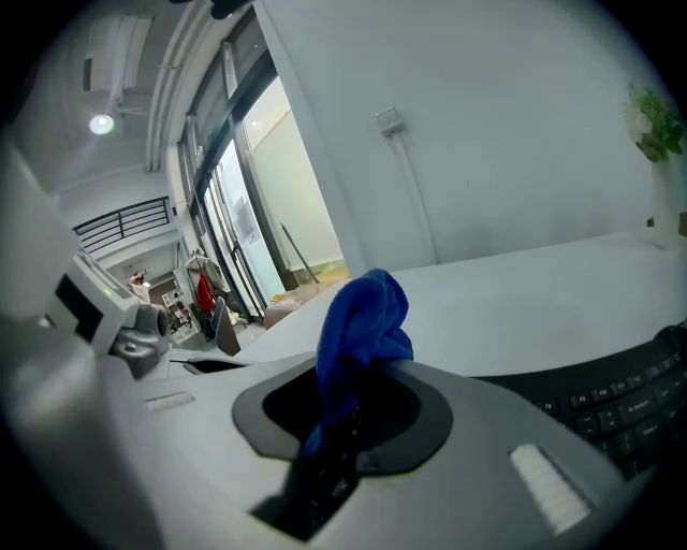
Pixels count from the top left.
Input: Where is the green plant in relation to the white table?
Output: The green plant is in a white vase at the far right side of the white table.
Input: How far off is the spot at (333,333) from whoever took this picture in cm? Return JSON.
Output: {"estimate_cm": 7.6}
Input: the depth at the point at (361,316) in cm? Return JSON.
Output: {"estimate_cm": 8.0}
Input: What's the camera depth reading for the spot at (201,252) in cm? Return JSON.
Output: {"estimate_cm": 236.9}
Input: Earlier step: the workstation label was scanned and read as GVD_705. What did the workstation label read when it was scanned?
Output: GVD_705
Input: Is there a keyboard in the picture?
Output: Yes, there is.
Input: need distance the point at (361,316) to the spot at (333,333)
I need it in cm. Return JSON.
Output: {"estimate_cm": 1.6}
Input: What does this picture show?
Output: A wide-angle view of a gripper with a blue cloth at it, over a white table with a black keyboard, in a room with white walls and tall glass doors.
